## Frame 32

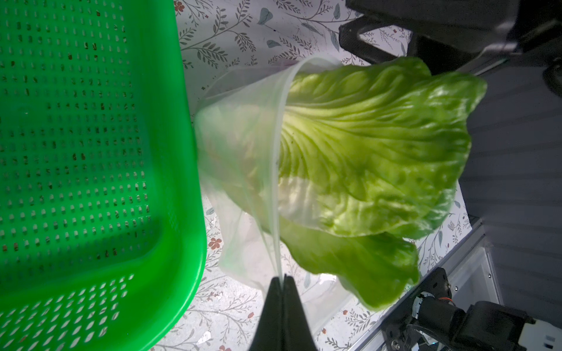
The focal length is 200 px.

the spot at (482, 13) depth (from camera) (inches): 4
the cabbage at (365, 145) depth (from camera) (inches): 4
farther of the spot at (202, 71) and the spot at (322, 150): spot at (202, 71)
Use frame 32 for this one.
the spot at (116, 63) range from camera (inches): 8
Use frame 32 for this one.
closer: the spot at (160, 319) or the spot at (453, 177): spot at (453, 177)
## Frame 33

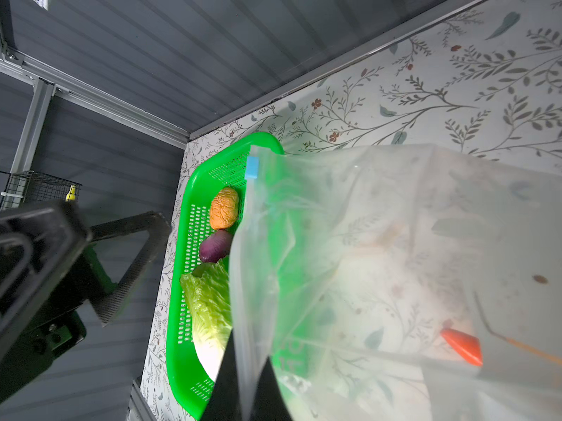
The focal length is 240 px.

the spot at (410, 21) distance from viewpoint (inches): 14
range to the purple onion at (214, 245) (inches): 17
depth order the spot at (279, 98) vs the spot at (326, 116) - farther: spot at (279, 98)
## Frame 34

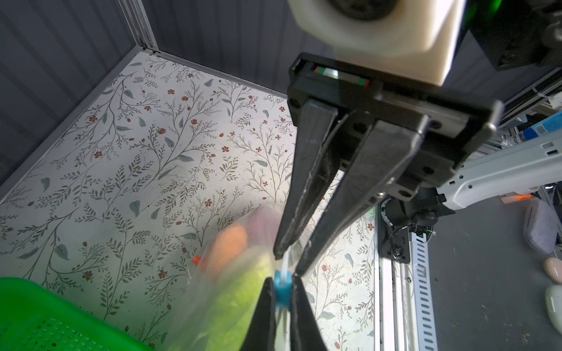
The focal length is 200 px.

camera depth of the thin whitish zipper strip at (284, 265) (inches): 4
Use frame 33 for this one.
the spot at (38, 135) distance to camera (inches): 19
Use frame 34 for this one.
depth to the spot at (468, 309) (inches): 16
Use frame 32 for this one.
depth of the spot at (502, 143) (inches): 17
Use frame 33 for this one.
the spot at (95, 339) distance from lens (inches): 23
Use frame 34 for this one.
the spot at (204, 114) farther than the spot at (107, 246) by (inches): 6
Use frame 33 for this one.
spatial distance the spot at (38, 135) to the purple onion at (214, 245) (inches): 20
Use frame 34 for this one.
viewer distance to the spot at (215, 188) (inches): 17
